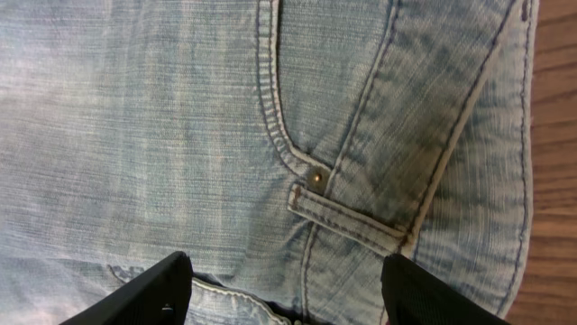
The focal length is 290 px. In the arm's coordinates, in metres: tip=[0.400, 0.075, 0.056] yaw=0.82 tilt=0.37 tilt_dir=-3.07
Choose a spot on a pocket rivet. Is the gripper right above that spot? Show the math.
Pocket rivet: at (315, 178)
Spot straight below the gripper: (308, 227)
Gap right in the image ≈ 0.004 m
Gap up in the image ≈ 0.023 m
Image right, in the arm's axes = (cos(yaw), sin(yaw)) = (cos(0.82), sin(0.82)) = (0.682, 0.731)
Image up, in the arm's axes = (-sin(yaw), cos(yaw)) = (-0.731, 0.682)
Move = gap right * image right + gap up * image up = 0.004 * (0.682, 0.731) + 0.023 * (-0.731, 0.682) = (-0.014, 0.019) m
Goal = tip + move = (0.400, 0.075) + (-0.014, 0.019) = (0.386, 0.094) m
Distance to move = sqrt((-0.014)^2 + 0.019^2) = 0.024 m
Lined up (within 0.02 m)? 0.024 >= 0.02, so no
